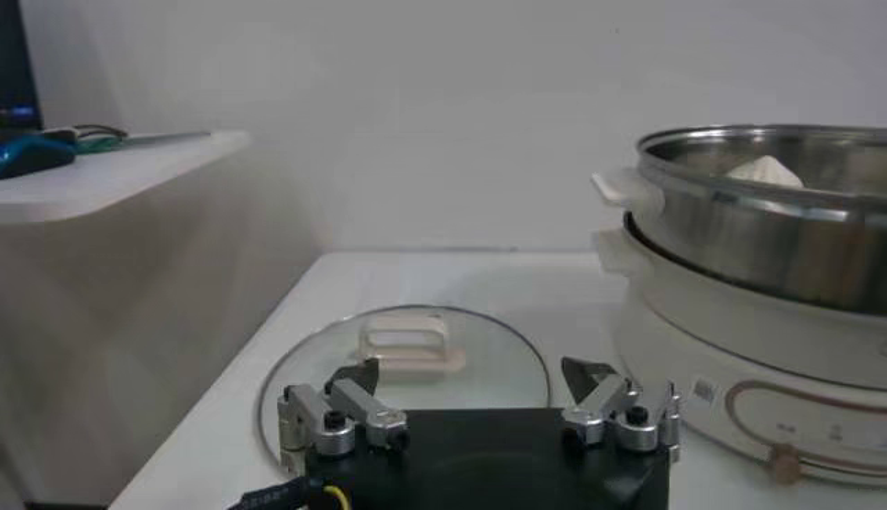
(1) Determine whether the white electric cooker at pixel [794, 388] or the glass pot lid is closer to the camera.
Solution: white electric cooker
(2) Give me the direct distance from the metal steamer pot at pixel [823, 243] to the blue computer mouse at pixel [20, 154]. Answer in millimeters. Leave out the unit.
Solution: 621
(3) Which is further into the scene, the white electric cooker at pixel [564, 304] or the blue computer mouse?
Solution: white electric cooker
